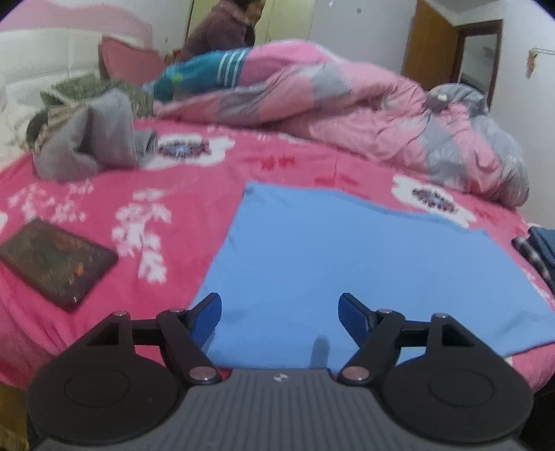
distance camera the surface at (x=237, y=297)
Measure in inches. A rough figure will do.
Approx. 8 inches
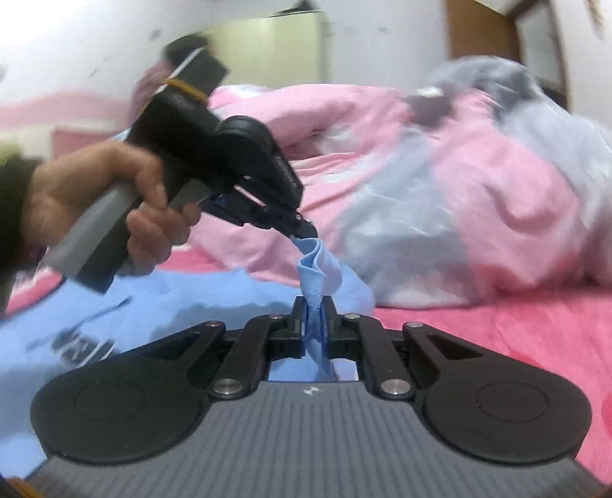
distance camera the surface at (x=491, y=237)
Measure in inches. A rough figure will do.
Approx. 11 inches
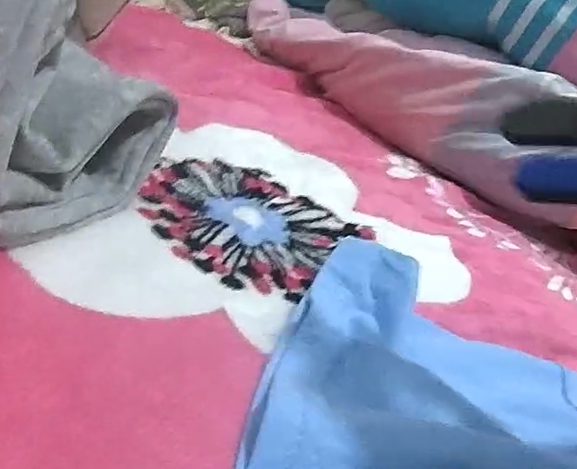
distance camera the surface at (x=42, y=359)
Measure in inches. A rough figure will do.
Approx. 7 inches
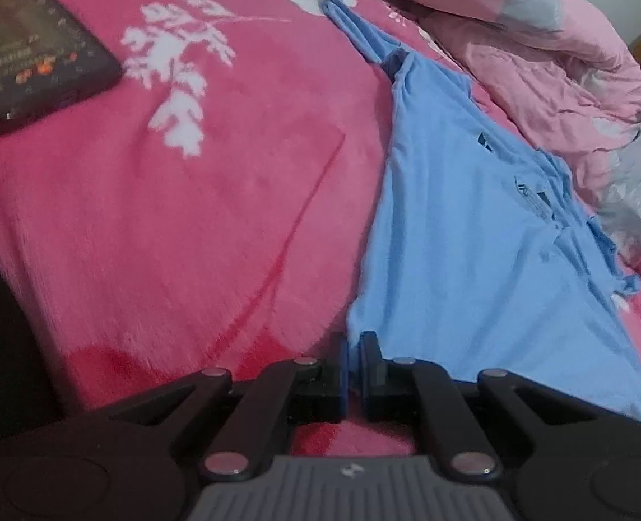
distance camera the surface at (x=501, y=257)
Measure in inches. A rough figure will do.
Approx. 12 inches
